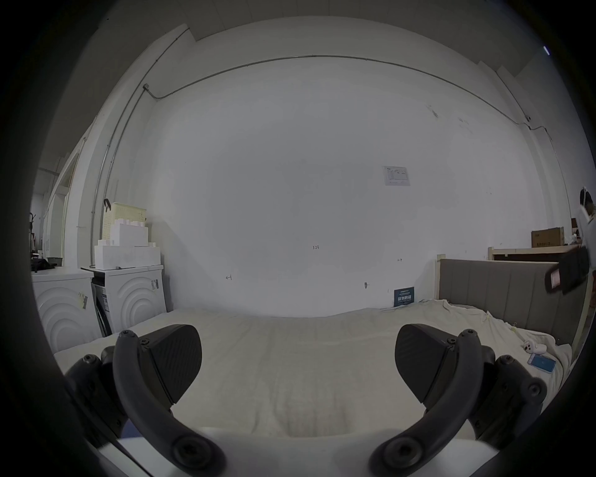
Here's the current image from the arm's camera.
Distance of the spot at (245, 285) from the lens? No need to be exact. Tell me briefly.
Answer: Roughly 1.2 m.
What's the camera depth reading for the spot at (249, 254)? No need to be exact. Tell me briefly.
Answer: Its depth is about 1.2 m.
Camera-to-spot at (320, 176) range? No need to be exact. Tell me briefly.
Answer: Around 1.2 m.
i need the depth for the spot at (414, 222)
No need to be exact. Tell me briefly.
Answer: Close to 1.2 m.
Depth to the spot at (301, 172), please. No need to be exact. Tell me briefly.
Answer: Approximately 1.2 m.
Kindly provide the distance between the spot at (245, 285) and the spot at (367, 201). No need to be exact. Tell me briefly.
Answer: Best guess: 1.1 m.
